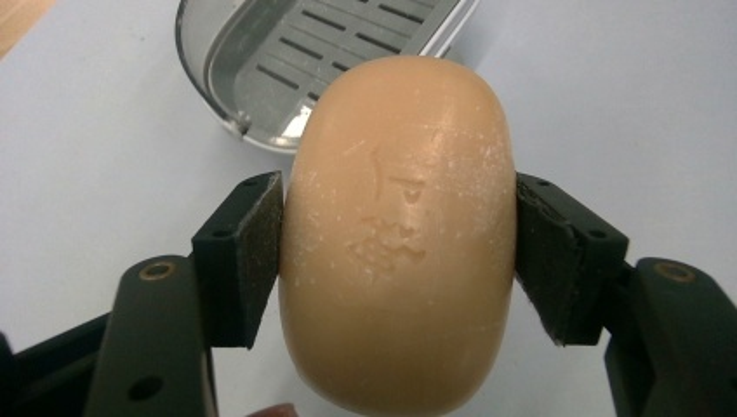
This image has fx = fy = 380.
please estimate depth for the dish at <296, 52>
about 0.157 meters
